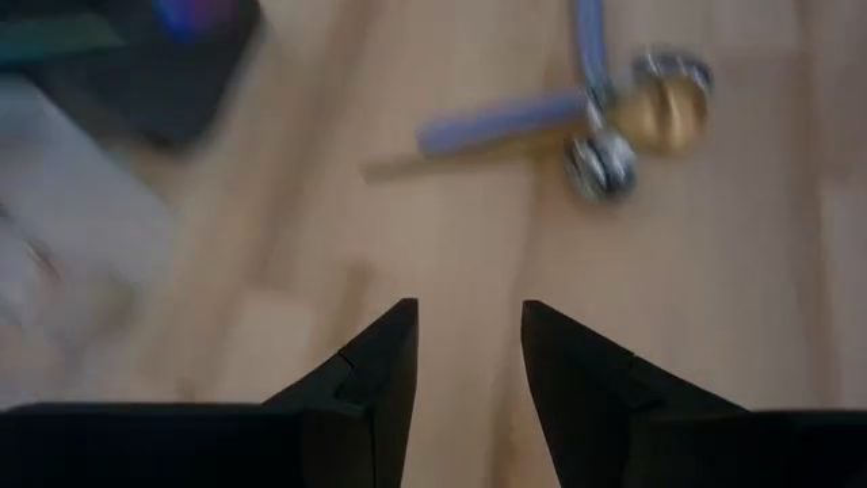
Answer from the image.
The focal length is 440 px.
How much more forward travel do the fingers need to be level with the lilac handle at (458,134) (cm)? 15.0 centimeters.
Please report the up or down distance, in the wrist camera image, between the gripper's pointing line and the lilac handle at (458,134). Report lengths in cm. 3.2 centimeters up.
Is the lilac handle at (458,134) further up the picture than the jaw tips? Yes.
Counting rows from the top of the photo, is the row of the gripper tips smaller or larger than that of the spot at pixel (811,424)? Smaller.
